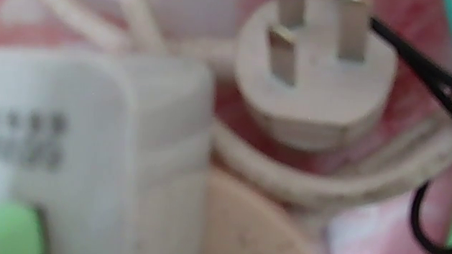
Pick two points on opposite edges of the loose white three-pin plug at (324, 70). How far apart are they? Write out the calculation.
Actual span ~ 3.7 cm
Edges: (236, 40), (389, 92)
Span in pixels = sqrt((389 - 236)**2 + (92 - 40)**2) = 162 px
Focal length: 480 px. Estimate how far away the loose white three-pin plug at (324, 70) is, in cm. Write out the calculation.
Depth = focal length * actual span / span in pixels = 480 * 3.7 / 162 = 11.0 cm
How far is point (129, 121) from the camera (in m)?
0.053
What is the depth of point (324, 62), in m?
0.106
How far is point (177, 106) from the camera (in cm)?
7.1
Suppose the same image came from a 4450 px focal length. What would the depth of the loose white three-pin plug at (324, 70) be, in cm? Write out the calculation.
Depth = focal length * actual span / span in pixels = 4450 * 3.7 / 162 = 101.6 cm
